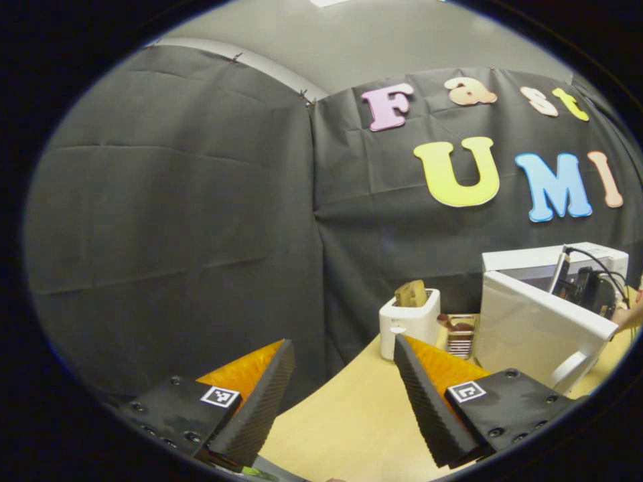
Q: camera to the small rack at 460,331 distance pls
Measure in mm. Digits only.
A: 398
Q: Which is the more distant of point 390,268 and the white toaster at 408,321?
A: point 390,268
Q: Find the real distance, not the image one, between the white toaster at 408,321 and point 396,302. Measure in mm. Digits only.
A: 113
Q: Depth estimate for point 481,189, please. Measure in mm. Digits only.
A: 632
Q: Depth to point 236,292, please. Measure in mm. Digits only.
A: 657
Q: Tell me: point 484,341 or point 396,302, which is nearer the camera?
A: point 484,341
